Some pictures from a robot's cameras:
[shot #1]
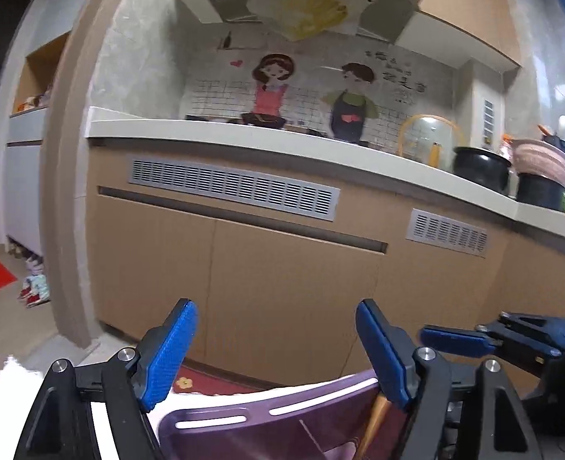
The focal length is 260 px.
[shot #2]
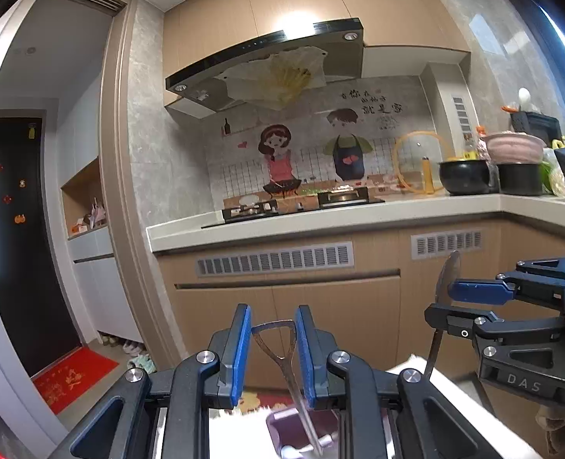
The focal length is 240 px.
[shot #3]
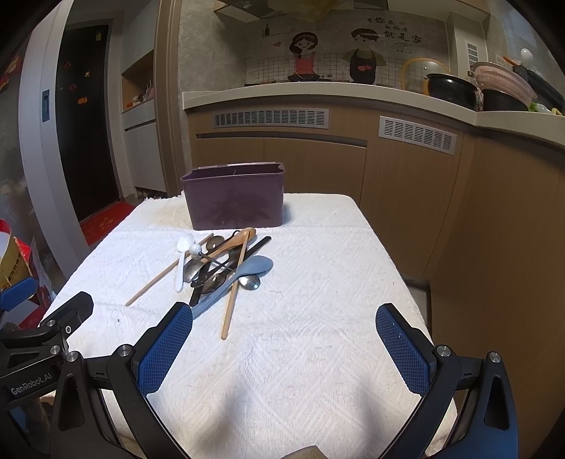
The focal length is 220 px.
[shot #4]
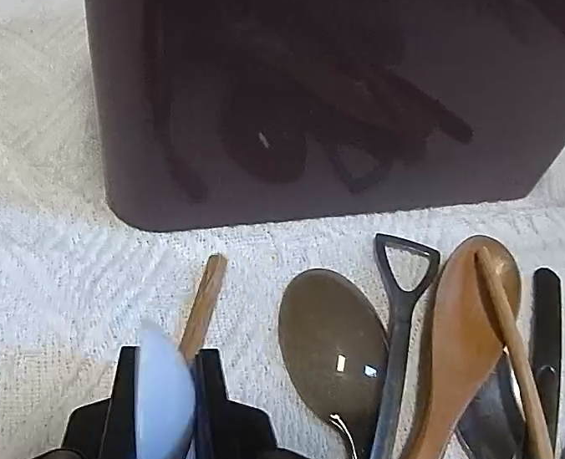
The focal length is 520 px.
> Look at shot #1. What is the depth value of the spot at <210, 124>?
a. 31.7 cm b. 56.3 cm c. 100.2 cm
b
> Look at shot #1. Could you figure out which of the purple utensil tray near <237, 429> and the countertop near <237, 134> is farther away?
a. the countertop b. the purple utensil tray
a
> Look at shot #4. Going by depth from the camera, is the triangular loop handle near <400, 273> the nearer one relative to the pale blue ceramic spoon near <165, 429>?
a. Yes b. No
b
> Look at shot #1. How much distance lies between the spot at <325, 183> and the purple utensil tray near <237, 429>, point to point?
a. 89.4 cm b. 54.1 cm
b
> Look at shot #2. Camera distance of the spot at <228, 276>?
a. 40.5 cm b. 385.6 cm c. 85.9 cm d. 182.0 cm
c
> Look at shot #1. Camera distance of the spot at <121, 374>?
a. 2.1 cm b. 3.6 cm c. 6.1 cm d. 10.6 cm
c
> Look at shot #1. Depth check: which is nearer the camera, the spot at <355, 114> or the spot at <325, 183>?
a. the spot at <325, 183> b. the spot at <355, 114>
a
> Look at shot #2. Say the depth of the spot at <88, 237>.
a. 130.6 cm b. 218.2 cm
a
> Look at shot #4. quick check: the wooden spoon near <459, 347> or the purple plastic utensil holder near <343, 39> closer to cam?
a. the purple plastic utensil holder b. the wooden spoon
a
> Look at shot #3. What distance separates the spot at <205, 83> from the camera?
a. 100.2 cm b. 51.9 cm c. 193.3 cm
a
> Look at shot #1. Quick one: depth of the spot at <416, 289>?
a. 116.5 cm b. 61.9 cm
b
